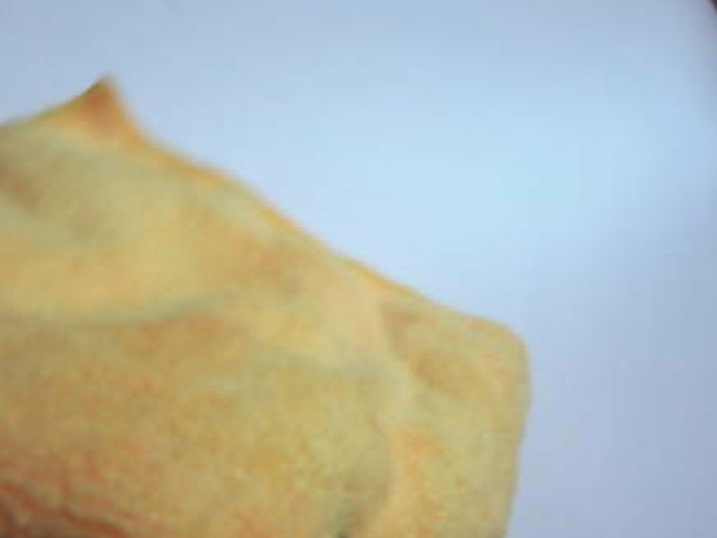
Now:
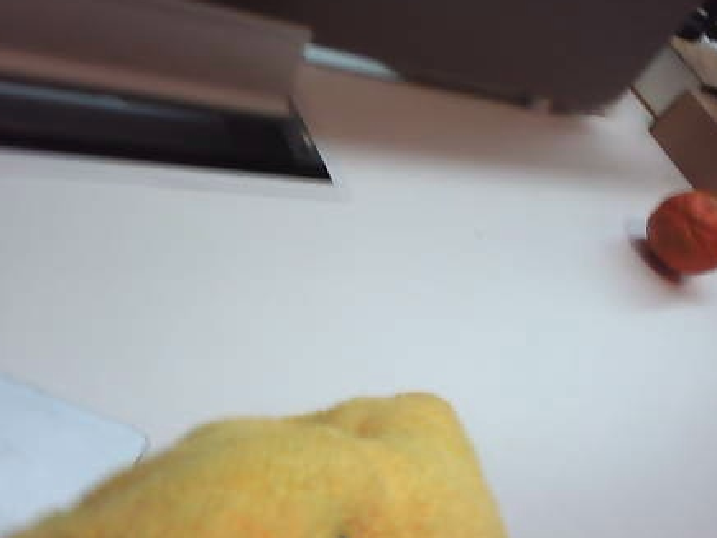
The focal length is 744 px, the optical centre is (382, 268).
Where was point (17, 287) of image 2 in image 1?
out of view
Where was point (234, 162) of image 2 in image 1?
out of view
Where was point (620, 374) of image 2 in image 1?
[534, 13]
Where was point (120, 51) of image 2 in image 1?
out of view
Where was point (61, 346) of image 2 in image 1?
out of view
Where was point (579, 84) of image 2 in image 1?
out of view
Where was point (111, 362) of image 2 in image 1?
out of view
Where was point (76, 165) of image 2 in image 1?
out of view
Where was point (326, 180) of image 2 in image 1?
out of view
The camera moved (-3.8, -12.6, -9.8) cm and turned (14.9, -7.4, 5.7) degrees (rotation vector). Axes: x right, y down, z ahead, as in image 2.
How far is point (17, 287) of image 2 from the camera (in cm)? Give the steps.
Match in image 1: out of view, so can't triangulate
Estimated depth: about 36.3 cm
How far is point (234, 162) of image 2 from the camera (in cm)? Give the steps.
Match in image 1: out of view, so can't triangulate
Estimated depth: about 51.0 cm
